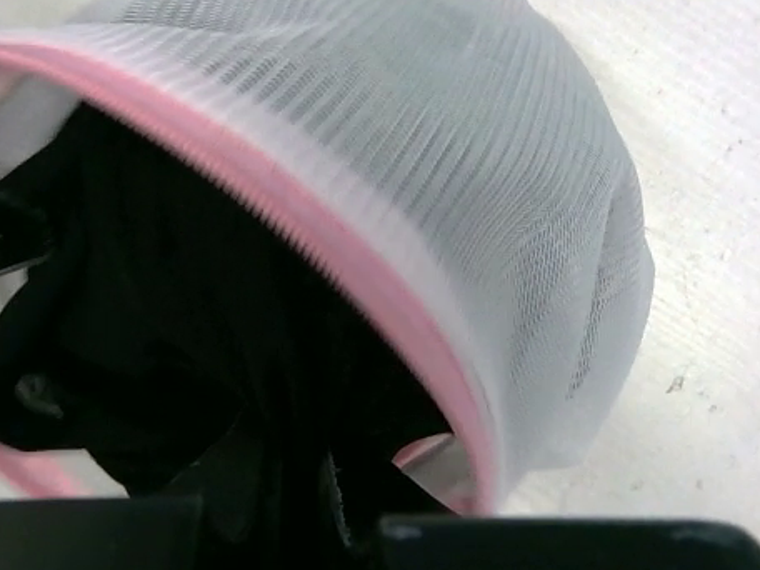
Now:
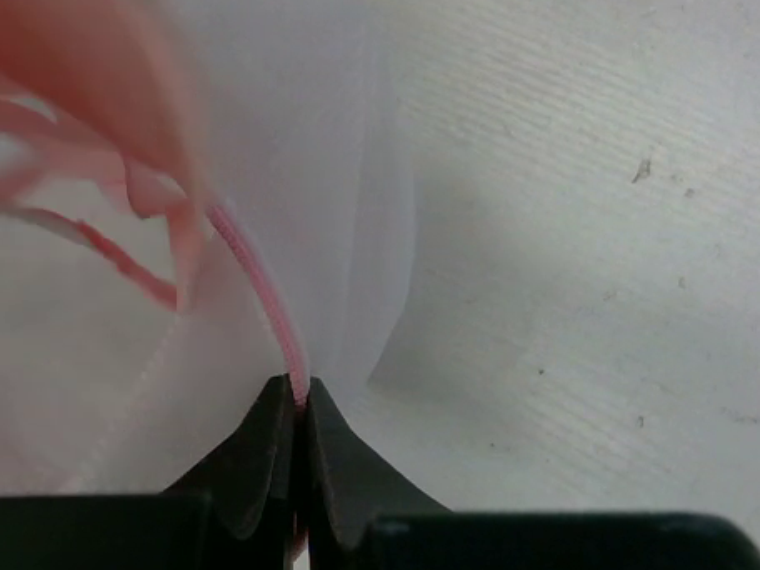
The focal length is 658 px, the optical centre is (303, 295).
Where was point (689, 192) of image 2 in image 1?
[712, 408]
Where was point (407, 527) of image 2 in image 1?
on the gripper
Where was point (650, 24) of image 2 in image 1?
[695, 266]
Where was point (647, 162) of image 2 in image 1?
[680, 378]
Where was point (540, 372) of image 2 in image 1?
hidden
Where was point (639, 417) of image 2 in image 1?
out of view
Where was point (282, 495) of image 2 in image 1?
on the gripper
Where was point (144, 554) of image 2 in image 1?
on the gripper
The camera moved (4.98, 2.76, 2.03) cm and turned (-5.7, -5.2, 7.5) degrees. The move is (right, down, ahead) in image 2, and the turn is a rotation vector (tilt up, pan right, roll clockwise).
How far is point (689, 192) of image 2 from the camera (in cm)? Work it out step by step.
Match in image 1: (712, 408)
Lens distortion: small
Without the rotation = (712, 408) rotated by (5.7, 5.2, -7.5) degrees = (804, 286)
Parallax in x = 804 - 689 = 115 px
Pixels from centre = 804 - 303 = 501 px
Depth = (focal length · move right - pixels from centre · move ahead) / parallax = (658 · 4.98 - 501 · 2.03) / 115 = (3276.84 - 1017.03) / 115 = 2259.81 / 115 = 19.7 cm
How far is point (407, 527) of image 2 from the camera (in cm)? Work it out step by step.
Match in image 1: it moves with the camera, so can't triangulate
Depth by eye ≈ 3.4 cm
